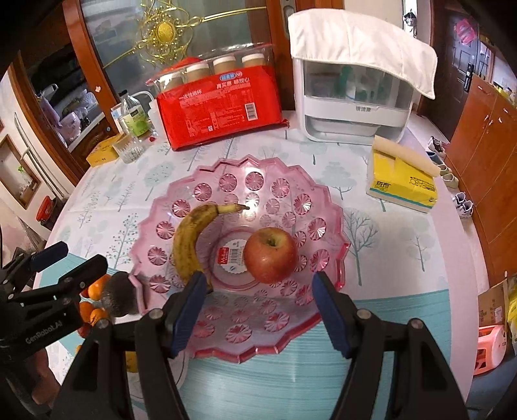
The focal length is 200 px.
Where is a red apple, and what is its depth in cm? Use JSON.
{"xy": [270, 256], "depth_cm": 20.8}
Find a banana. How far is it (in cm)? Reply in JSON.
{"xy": [200, 217], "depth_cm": 27.0}
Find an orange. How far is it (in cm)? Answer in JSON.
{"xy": [96, 288], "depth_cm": 23.7}
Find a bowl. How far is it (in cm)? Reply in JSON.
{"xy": [246, 318], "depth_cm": 20.4}
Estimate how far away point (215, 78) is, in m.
0.343
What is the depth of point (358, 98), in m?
0.287
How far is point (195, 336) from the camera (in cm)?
17.3
